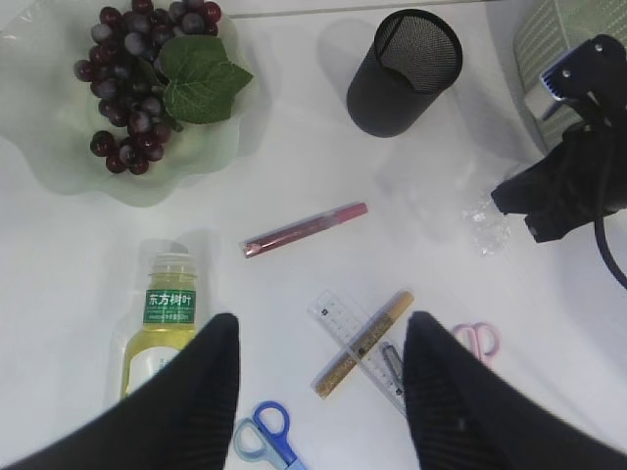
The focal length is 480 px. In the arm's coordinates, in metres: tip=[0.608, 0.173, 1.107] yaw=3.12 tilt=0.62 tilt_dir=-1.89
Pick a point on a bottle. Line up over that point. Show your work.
Bottle: at (167, 332)
Where the gripper would land: (242, 330)
Error right in the picture ≈ -0.063 m
Error up in the picture ≈ -0.001 m
Picture right, in the arm's axes = (cos(yaw), sin(yaw)) = (cos(3.12), sin(3.12)) = (-1.000, 0.022)
Picture up, in the arm's axes = (-sin(yaw), cos(yaw)) = (-0.022, -1.000)
Move = error right · picture right + error up · picture up = -0.063 · (-1.000, 0.022) + (-0.001) · (-0.022, -1.000) = (0.063, 0.000) m
New position = tip + move = (0.608, 0.173) + (0.063, 0.000) = (0.671, 0.173) m
Distance to move = √(0.063² + 0.000²) = 0.063 m
Already lined up (within 0.02 m)? 0.063 ≥ 0.02, so no
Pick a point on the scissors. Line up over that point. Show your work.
Scissors: at (275, 450)
Where the gripper would land: (242, 330)
Error right in the picture ≈ 0.032 m
Error up in the picture ≈ -0.101 m
Picture right, in the arm's axes = (cos(yaw), sin(yaw)) = (cos(3.12), sin(3.12)) = (-1.000, 0.022)
Picture up, in the arm's axes = (-sin(yaw), cos(yaw)) = (-0.022, -1.000)
Move = error right · picture right + error up · picture up = 0.032 · (-1.000, 0.022) + (-0.101) · (-0.022, -1.000) = (-0.030, 0.102) m
New position = tip + move = (0.608, 0.173) + (-0.030, 0.102) = (0.578, 0.275) m
Distance to move = √((-0.030)² + 0.102²) = 0.106 m
Already lined up (within 0.02 m)? 0.106 ≥ 0.02, so no
